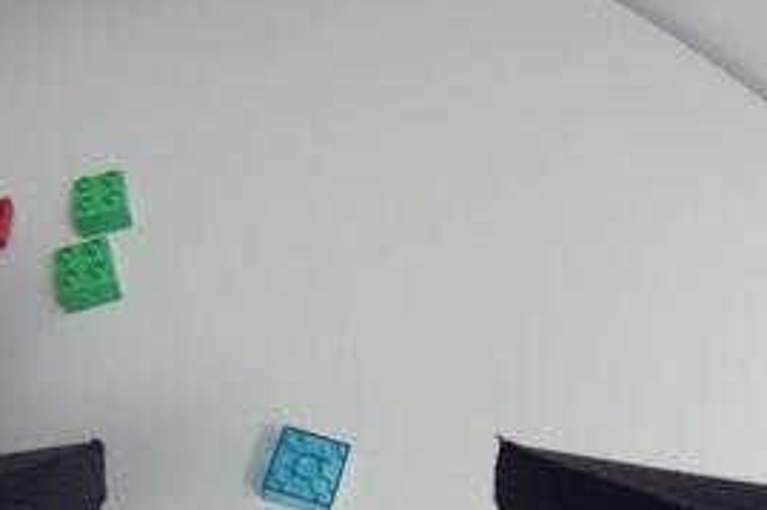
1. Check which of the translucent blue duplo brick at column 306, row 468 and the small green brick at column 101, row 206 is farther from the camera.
the small green brick
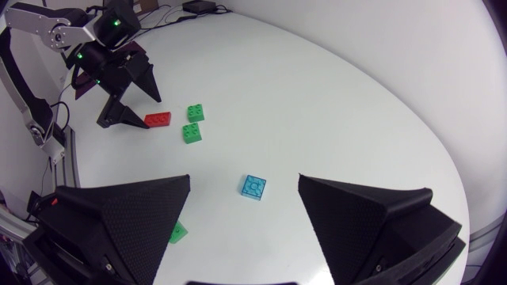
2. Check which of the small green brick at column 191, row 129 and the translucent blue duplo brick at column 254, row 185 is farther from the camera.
the small green brick
